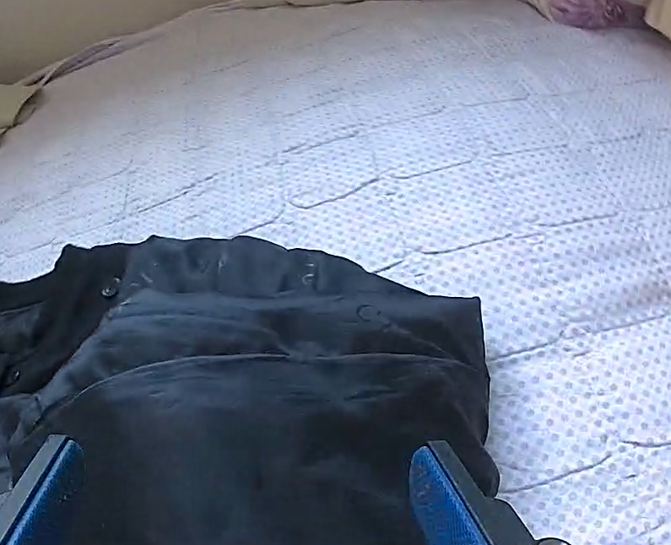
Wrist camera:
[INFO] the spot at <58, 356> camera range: 30.2 cm
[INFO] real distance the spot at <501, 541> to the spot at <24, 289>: 42.0 cm
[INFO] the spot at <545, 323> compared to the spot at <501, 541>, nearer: the spot at <501, 541>
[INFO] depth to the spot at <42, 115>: 63.0 cm
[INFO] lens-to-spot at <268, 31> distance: 61.3 cm
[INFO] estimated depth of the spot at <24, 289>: 37.8 cm
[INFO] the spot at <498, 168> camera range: 34.3 cm
